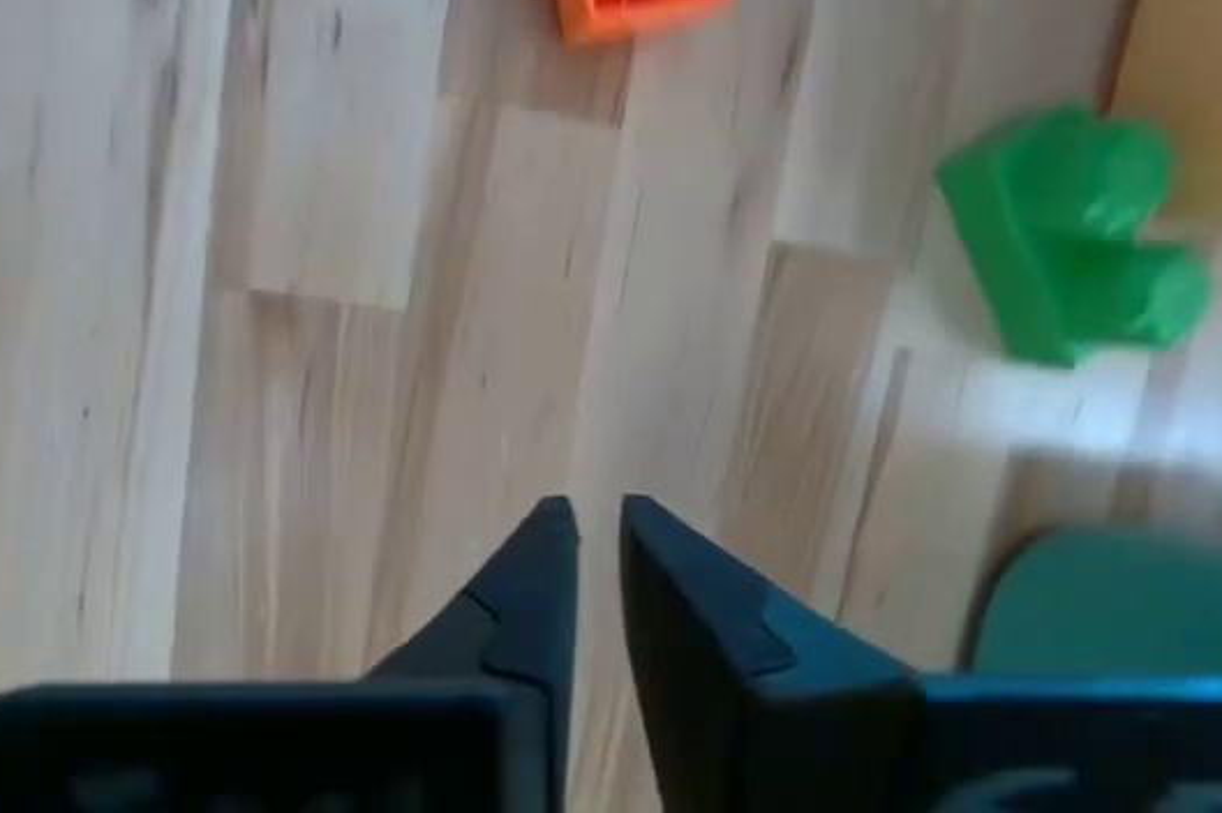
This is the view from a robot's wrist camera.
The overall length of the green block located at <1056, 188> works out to 6.3 cm.
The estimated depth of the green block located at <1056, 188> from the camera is 18.2 cm.
